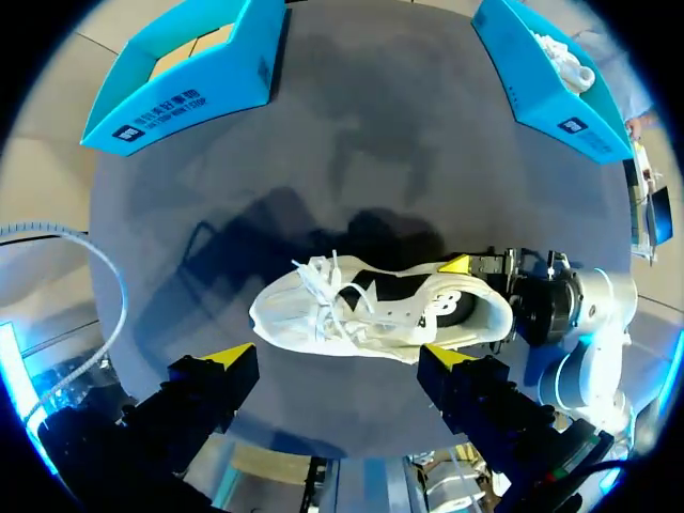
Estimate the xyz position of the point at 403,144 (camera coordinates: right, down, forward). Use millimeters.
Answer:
(84, -155, 262)

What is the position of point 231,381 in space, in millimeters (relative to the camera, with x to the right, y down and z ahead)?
(-41, 45, 70)

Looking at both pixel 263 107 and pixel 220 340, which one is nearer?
pixel 263 107

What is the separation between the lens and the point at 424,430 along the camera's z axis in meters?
0.312

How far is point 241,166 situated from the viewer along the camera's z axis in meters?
0.276

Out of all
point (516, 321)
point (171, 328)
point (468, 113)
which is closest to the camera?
point (516, 321)

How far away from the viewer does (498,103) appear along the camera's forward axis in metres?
0.238

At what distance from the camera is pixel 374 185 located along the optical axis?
27.1 cm

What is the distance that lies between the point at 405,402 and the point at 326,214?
31.5cm

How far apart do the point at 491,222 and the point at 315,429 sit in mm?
443

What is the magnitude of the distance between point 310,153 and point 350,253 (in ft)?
0.467

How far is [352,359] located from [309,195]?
0.761 ft

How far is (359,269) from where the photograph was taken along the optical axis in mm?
248

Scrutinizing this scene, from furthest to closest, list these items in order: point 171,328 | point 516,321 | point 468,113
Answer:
point 171,328
point 468,113
point 516,321

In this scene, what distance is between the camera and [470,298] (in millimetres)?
242

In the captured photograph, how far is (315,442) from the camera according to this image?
1.074ft

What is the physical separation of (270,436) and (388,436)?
22.7 cm

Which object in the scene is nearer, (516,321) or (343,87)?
(516,321)

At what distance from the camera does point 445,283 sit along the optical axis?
204 mm

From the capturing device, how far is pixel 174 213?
290 mm

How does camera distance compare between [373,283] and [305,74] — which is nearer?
[373,283]

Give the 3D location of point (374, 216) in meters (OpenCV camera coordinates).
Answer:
(0.044, -0.057, 0.276)

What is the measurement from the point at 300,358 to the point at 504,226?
0.359m
